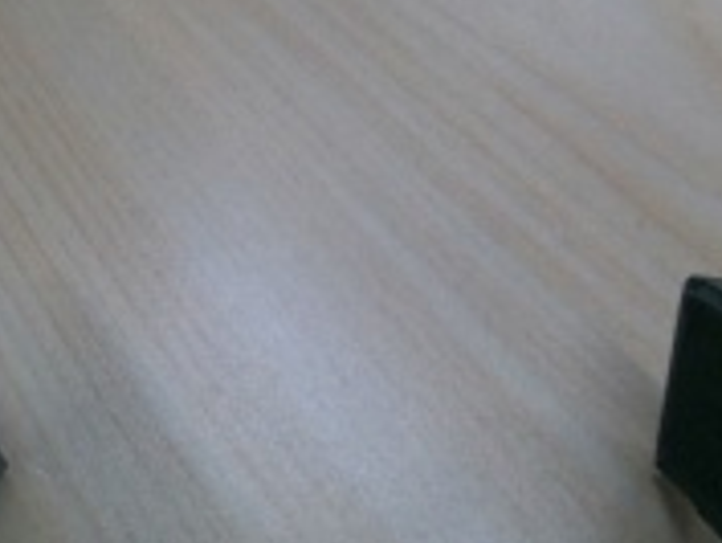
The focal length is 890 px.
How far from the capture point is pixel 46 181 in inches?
4.87

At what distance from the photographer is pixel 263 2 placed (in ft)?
0.47

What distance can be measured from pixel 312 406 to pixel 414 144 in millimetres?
43

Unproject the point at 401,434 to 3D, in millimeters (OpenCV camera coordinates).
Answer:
(5, 20, 109)

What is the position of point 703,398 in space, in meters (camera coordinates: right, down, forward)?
(0.032, 0.012, 0.088)

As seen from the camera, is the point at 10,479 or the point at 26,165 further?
the point at 26,165

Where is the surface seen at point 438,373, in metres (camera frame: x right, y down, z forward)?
(0.009, 0.013, 0.113)

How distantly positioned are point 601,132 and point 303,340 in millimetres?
54

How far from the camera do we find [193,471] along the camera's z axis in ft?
0.34

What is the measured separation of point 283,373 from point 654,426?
0.04 m

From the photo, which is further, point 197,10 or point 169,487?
point 197,10

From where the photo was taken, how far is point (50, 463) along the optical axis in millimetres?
104

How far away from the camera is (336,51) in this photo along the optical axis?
0.14m

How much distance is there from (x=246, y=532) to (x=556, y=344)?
46 mm

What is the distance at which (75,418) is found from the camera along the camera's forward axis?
4.21 inches

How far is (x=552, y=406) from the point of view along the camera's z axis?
113 millimetres

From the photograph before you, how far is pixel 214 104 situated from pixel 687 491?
0.08 metres

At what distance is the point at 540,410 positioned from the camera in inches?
4.41

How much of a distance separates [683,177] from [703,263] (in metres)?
0.01

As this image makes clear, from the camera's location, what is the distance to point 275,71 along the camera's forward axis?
0.14m

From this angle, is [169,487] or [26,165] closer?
[169,487]
